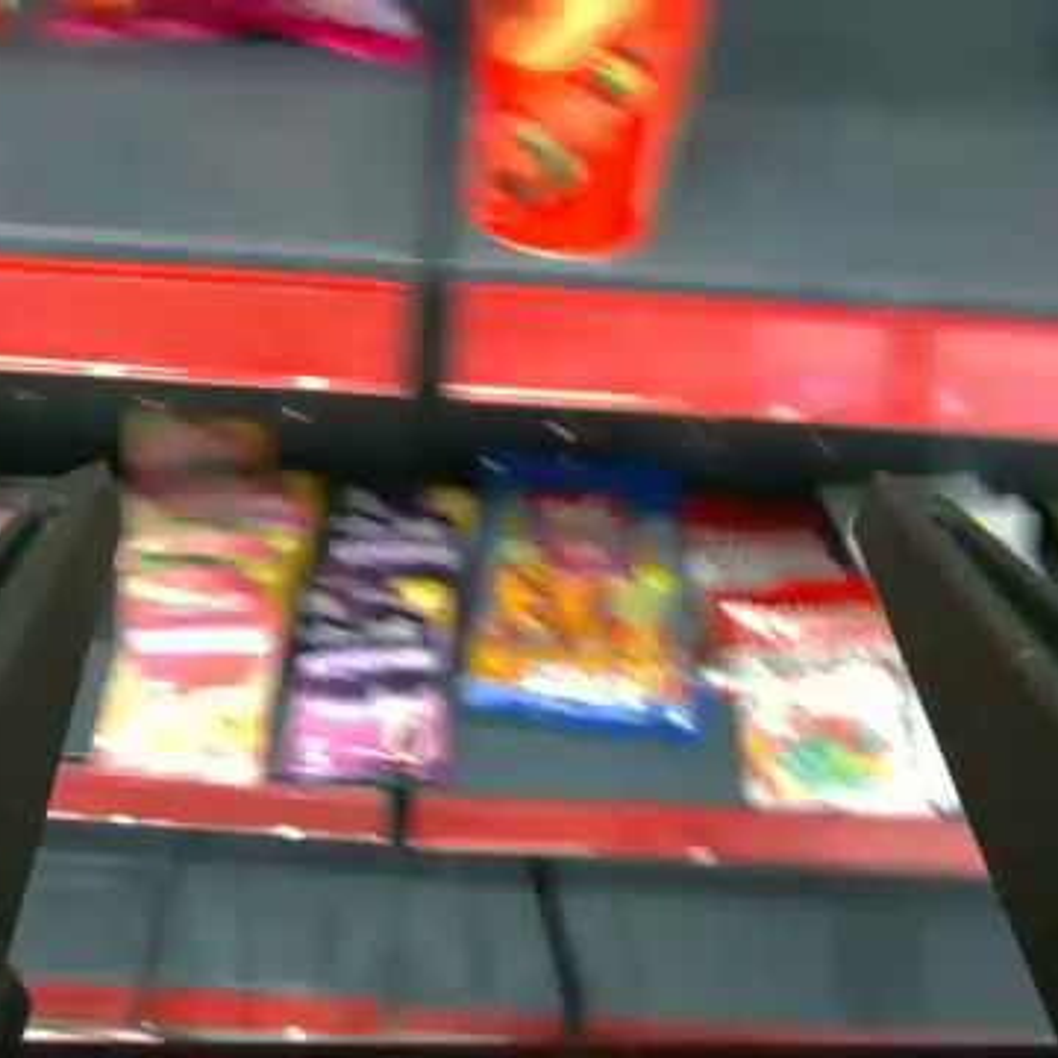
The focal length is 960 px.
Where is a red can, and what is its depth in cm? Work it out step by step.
Pixel: (577, 119)
Opposite edges: (469, 122), (678, 131)
Span in the image = sqrt((678 - 469)^2 + (131 - 122)^2) = 209 px
Physical span: about 6.9 cm
Distance = focal length * physical span / span in the image = 960 * 6.9 / 209 = 31.7 cm
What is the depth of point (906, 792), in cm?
65.1
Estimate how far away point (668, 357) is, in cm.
32.5
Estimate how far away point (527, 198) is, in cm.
31.9
